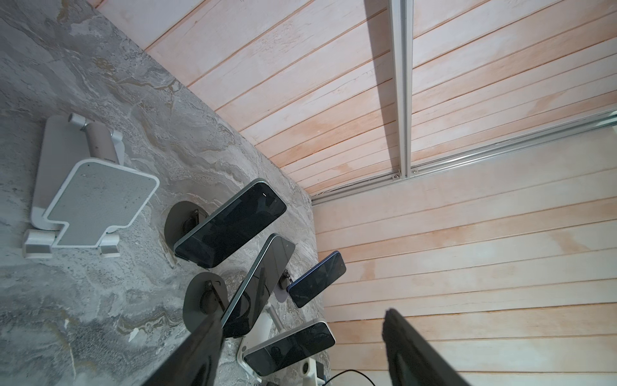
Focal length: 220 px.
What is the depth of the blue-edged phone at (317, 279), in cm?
49.4
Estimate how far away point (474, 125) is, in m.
0.640
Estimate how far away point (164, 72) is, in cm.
36.4
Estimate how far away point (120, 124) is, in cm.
28.0
